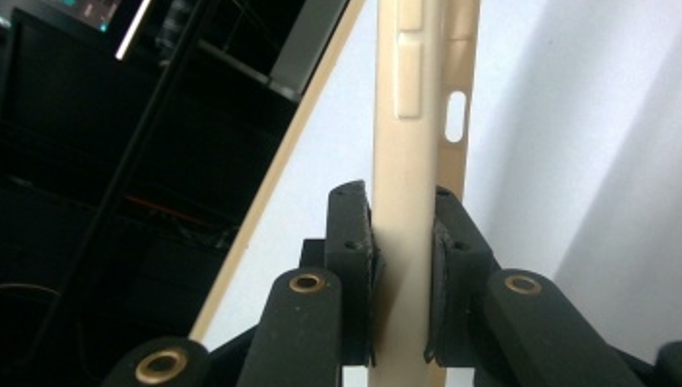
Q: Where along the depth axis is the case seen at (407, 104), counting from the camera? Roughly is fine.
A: 8 centimeters.
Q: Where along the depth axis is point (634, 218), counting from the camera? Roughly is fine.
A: 15 centimeters.
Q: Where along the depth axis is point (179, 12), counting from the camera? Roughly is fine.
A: 103 centimeters.
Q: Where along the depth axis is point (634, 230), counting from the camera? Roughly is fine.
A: 15 centimeters.
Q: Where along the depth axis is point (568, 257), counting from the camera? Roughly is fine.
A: 16 centimeters.
